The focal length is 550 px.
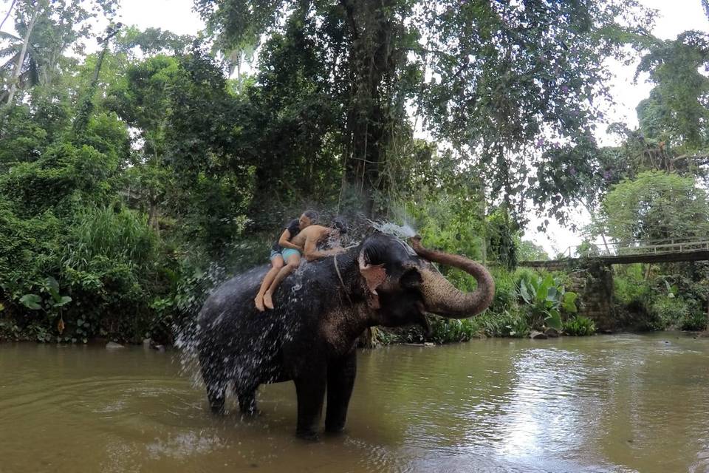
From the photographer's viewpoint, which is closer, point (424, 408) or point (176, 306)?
point (424, 408)

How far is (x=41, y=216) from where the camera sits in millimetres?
10906

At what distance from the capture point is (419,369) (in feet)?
26.6

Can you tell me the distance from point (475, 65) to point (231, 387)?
19.6 feet

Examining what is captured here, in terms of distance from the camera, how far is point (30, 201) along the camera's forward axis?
11352 mm

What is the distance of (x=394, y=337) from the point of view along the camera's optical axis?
39.3 ft

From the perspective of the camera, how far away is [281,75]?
11.0 metres

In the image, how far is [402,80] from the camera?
920cm

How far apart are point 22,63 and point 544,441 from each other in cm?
2689

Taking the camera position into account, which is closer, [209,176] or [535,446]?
[535,446]

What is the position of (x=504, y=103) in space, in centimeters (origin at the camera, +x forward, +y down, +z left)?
(732, -176, -198)

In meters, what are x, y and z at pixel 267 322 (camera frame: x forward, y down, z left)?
(4.12, 0.64, 0.65)

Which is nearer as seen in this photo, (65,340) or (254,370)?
(254,370)

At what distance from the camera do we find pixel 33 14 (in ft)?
74.5

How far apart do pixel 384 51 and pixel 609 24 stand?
153 inches

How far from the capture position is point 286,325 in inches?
157

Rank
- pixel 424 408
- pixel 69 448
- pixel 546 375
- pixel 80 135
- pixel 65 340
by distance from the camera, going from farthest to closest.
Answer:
1. pixel 80 135
2. pixel 65 340
3. pixel 546 375
4. pixel 424 408
5. pixel 69 448

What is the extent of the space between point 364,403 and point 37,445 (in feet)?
9.56

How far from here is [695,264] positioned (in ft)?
80.9

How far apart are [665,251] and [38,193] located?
19.7 metres

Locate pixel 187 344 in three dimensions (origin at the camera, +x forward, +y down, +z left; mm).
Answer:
(5426, 1063, 1637)

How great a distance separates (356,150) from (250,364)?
20.8 ft

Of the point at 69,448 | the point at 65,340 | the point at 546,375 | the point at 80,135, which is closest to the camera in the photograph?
the point at 69,448
